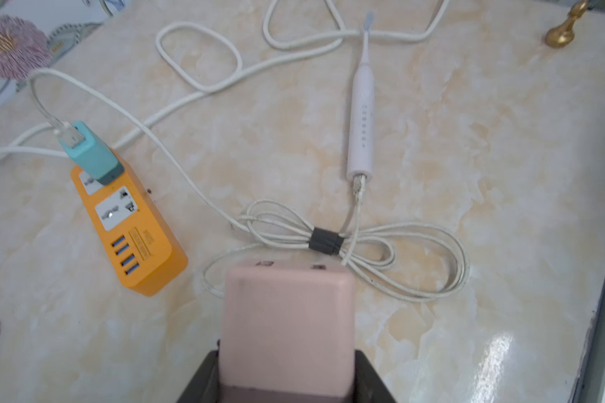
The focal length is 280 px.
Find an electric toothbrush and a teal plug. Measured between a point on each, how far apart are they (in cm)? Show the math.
Electric toothbrush: at (362, 116), depth ≈ 28.6 cm
Teal plug: at (90, 154), depth ≈ 25.0 cm
Difference across the image ≈ 25.6 cm
Depth difference = 28.6 - 25.0 = 3.6 cm
Distance = √(difference across the image² + depth difference²) = √(25.6² + 3.6²) = 25.9 cm
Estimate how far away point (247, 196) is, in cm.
29.1
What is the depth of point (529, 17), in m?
0.345
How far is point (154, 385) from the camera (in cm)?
22.5
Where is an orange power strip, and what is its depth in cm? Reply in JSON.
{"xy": [148, 258], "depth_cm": 24.0}
